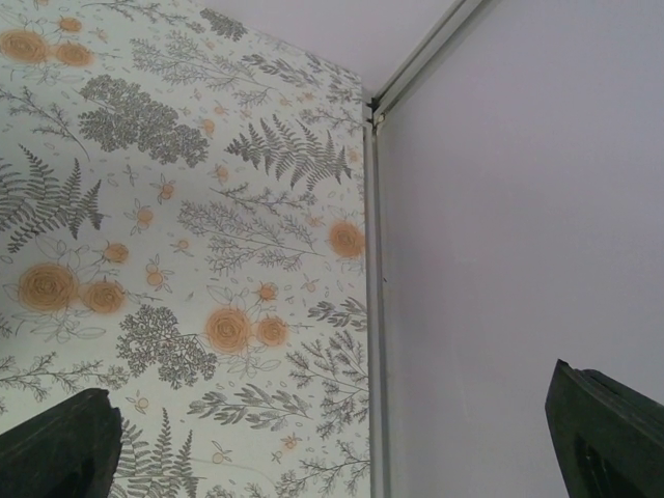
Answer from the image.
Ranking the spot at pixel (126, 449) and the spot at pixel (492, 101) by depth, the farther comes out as the spot at pixel (492, 101).
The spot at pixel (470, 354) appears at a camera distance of 0.42 m.
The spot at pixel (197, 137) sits 0.46 m from the camera.
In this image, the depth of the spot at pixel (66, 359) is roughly 0.33 m.
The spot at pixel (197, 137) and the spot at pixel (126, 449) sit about 0.30 m from each other.
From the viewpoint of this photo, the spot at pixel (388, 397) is 0.47 m away.
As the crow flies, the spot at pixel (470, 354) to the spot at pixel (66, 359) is 0.34 m.
